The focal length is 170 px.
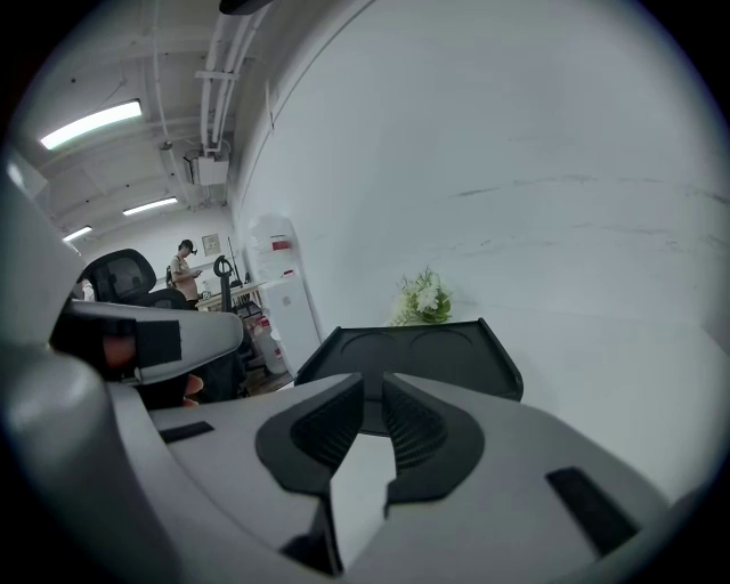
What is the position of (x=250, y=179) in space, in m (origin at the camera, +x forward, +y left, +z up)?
(1.749, 1.495, 1.409)

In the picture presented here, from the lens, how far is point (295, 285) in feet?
3.840

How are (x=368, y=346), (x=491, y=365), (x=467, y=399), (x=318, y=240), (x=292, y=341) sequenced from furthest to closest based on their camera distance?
1. (x=292, y=341)
2. (x=318, y=240)
3. (x=368, y=346)
4. (x=491, y=365)
5. (x=467, y=399)

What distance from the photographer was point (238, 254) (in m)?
4.292

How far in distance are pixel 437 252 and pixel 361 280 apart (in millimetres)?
366

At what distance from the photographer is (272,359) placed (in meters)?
1.454

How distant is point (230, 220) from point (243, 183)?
2978 millimetres

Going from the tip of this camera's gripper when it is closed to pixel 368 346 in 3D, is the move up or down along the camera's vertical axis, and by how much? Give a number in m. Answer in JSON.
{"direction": "down", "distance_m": 0.028}

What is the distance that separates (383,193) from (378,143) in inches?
7.06

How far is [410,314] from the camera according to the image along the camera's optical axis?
37.5 cm

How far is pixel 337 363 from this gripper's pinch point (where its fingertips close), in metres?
0.125

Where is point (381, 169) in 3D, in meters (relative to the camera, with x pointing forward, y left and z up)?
(0.504, -0.047, 0.397)

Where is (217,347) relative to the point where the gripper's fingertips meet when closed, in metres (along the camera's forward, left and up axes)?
(-0.028, 0.080, 0.020)

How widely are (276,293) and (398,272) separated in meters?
0.876

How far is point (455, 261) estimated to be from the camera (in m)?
0.438

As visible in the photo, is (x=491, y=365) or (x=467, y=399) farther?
(x=491, y=365)

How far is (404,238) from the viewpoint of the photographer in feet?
1.745

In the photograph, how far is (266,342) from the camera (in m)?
1.423

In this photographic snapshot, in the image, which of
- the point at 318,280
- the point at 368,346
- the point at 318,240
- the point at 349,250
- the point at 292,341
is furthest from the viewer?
the point at 292,341

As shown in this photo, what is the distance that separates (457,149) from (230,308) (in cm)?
159.8

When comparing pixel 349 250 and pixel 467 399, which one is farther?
pixel 349 250

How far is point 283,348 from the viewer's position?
1.196m

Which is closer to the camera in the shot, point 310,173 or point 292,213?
point 310,173

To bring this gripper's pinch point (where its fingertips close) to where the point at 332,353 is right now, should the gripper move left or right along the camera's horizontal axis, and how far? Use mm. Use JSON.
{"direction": "left", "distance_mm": 43}

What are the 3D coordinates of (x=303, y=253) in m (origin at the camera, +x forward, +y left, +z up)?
(1.097, 0.418, 0.237)

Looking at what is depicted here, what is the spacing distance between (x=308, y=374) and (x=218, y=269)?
1.601 meters

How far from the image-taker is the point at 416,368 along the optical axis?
0.605 feet
